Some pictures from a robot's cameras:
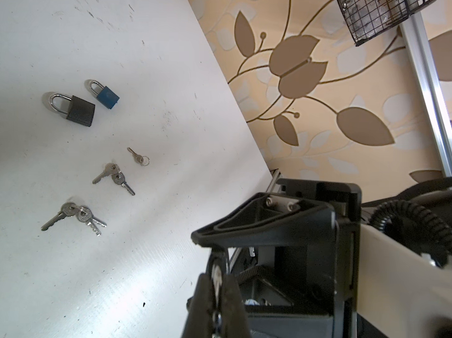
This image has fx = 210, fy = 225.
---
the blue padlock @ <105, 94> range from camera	30.8cm
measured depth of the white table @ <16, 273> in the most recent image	20.0cm
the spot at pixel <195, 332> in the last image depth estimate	6.3cm
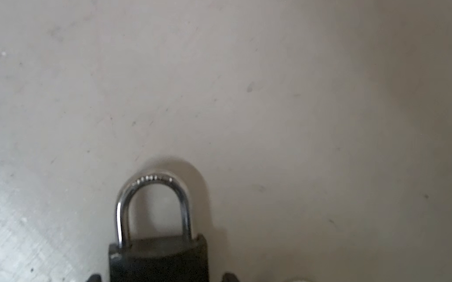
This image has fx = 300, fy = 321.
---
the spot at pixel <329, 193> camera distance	11.6cm
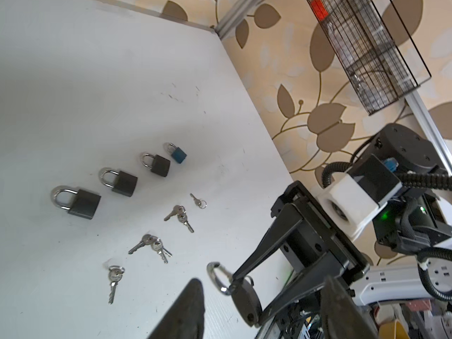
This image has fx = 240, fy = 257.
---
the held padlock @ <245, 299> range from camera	19.0cm
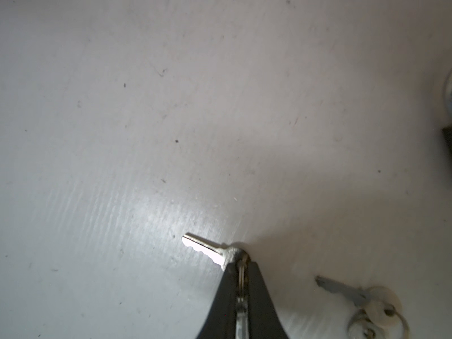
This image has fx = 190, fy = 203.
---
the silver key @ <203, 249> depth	10.8cm
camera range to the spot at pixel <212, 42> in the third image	76.3cm
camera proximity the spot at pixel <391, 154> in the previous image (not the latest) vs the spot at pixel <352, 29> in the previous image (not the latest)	The spot at pixel <391, 154> in the previous image (not the latest)
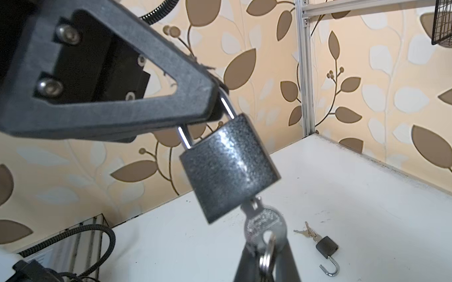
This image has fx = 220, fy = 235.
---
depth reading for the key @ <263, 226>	8.7cm
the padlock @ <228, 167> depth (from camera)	8.7cm
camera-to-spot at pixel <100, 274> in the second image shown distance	9.7cm
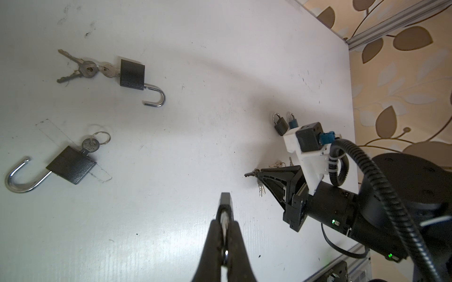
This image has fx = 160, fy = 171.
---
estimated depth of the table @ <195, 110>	26.9cm
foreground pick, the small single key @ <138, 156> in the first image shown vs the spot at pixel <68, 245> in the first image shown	The spot at pixel <68, 245> in the first image shown
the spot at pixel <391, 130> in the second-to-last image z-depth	55.1cm
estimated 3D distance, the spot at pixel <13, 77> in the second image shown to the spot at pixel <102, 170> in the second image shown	4.4cm
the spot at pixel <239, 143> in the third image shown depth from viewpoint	65.3cm
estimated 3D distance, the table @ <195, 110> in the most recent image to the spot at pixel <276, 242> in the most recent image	31.5cm
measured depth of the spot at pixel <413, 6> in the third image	50.5cm
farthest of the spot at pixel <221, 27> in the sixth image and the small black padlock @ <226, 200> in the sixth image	The spot at pixel <221, 27> in the sixth image
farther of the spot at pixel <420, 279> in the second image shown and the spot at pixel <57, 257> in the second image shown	The spot at pixel <420, 279> in the second image shown
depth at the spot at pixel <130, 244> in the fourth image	11.6cm
